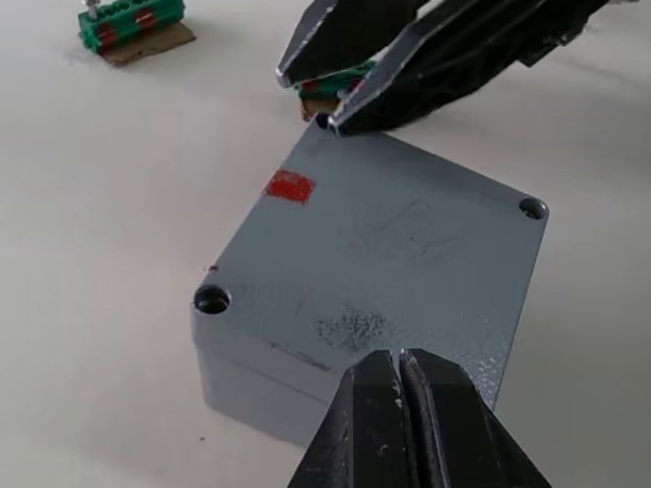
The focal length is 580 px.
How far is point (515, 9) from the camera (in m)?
0.142
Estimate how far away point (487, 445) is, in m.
0.067
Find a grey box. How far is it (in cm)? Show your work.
Pixel: (375, 244)
Edge pixels: (221, 254), (512, 339)
Apparent size = sqrt((512 - 221)^2 + (339 - 254)^2) = 303 px
True size ≈ 7.1 cm
Distance = focal length * true size / apparent size = 580 * 7.1 / 303 = 13.6 cm
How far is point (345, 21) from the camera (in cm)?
15.8
